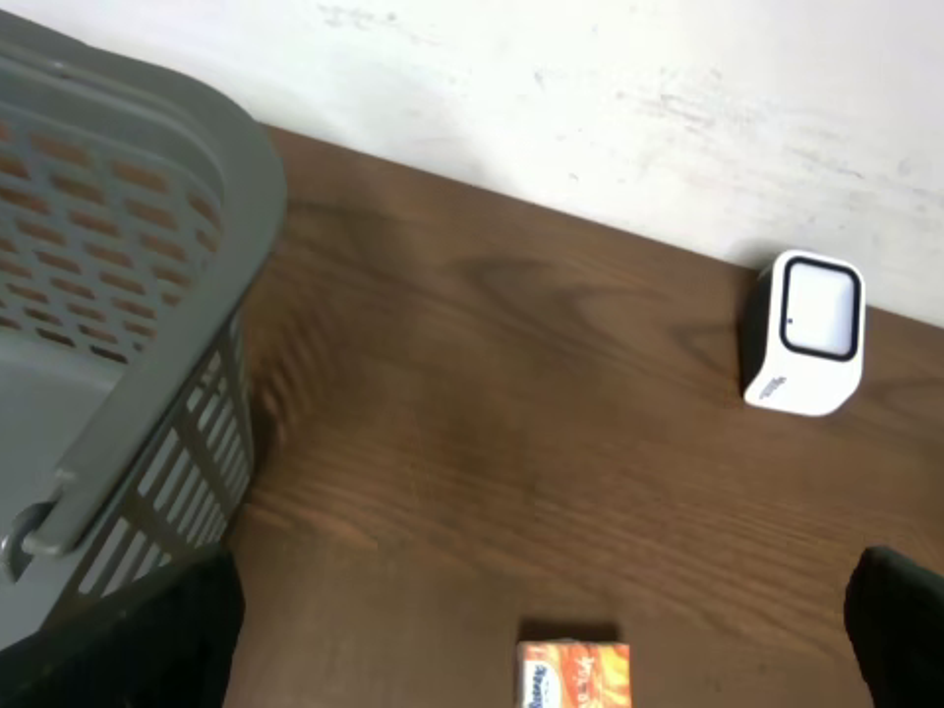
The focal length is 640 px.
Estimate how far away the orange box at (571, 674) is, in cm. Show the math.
Real size ≈ 7.1 cm
Opposite edges: (520, 674), (628, 674)
Size in the image = 628 − 520 = 108 px
Distance from the camera = focal length × real size ÷ size in the image = 640 × 7.1 ÷ 108 = 42.1 cm
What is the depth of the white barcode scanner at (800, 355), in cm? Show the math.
Real size ≈ 14.0 cm
Opposite edges: (798, 413), (806, 252)
Size in the image = √((806 − 798)² + (413 − 252)²) = 161 px
Distance from the camera = focal length × real size ÷ size in the image = 640 × 14.0 ÷ 161 = 55.7 cm
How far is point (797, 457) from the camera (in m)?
0.55
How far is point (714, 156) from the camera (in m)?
0.55
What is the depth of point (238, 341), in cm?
30.9
